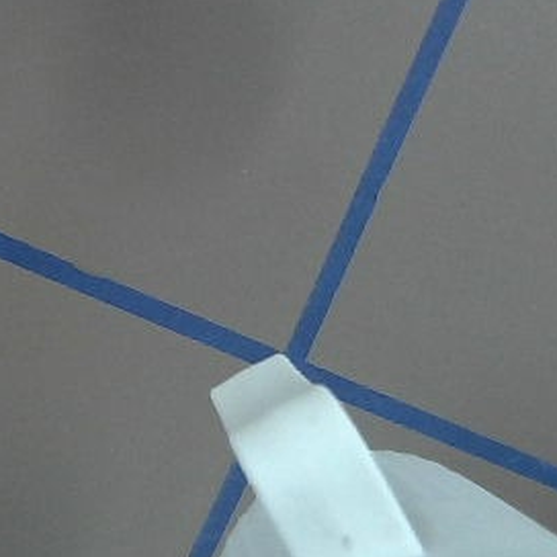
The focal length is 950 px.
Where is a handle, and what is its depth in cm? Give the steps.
Pixel: (328, 502)
Edge pixels: (260, 502), (364, 445)
Apparent span = √((364 − 260)² + (502 − 445)²) = 119 px
True span ≈ 1.9 cm
Depth = focal length × true span / apparent span = 950 × 1.9 / 119 = 15.2 cm
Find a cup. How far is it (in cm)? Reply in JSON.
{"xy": [355, 535], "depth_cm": 14.2}
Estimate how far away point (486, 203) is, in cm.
39.6
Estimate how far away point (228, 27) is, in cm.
37.8
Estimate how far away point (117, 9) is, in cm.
37.5
